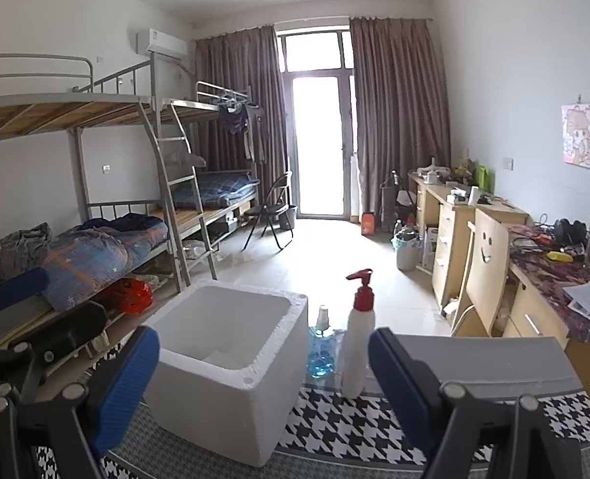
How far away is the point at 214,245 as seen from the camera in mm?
2923

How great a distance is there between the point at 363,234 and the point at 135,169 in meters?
2.670

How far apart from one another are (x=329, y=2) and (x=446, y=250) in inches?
133.57

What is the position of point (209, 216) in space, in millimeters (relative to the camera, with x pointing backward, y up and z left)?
(-2735, 217, 802)

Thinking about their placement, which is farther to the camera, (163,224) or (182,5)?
(182,5)

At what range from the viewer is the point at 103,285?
1229mm

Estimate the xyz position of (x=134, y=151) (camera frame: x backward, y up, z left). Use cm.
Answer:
(-280.0, 97.4, 171.0)

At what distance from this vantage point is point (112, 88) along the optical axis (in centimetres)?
220.4

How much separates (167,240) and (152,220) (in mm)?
192

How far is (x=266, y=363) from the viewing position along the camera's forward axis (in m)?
0.259

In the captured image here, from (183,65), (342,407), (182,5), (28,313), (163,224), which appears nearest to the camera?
(342,407)

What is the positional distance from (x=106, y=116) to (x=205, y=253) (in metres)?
1.367

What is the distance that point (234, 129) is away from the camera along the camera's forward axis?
2.854m

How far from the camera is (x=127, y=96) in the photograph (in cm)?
148.2

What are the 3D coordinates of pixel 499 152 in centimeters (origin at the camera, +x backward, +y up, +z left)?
(-185.0, 68.0, -161.4)

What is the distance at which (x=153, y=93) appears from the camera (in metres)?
1.709

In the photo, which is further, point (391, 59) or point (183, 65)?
point (183, 65)

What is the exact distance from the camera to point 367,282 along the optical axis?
0.360 meters

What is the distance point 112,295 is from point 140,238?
1.489 ft

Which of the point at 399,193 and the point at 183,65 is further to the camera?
the point at 183,65

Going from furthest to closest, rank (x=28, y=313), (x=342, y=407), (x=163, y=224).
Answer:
(x=163, y=224) → (x=28, y=313) → (x=342, y=407)

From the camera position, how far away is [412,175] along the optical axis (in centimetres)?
307.0

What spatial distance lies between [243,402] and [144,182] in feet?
10.870
